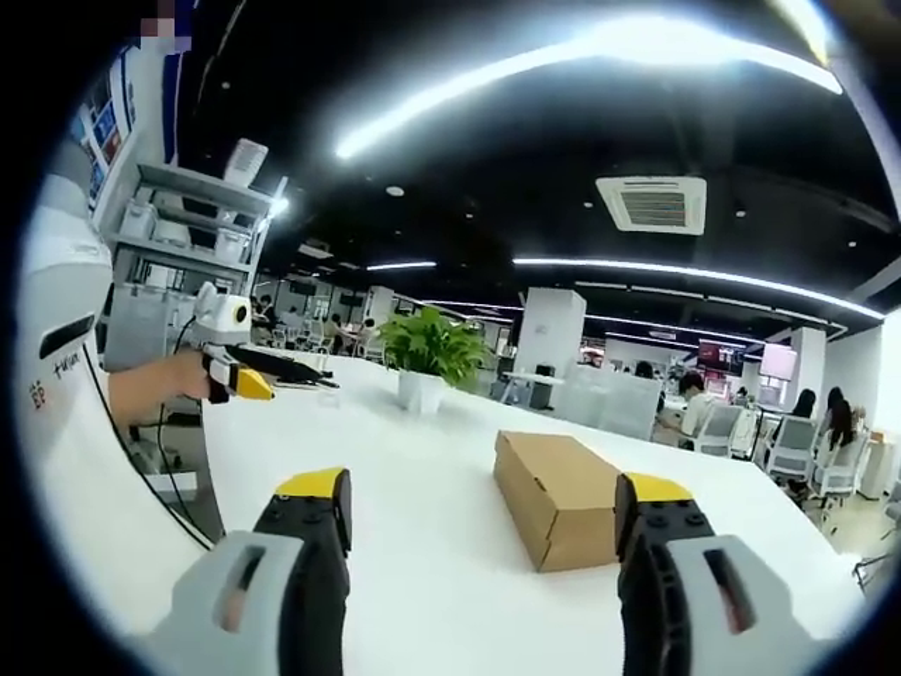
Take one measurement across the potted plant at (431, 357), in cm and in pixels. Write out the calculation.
Actual size ≈ 27.0 cm
Opposite edges: (399, 369), (482, 341)
Apparent size = √((482 - 399)² + (369 - 341)²) = 88 px
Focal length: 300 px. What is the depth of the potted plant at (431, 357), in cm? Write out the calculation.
Depth = focal length · actual size / apparent size = 300 · 27.0 / 88 = 92.0 cm
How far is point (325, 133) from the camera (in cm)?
198.8
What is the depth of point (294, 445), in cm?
44.6
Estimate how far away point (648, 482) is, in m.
0.09
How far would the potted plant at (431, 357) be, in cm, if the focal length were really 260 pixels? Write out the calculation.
Depth = focal length · actual size / apparent size = 260 · 27.0 / 88 = 79.8 cm
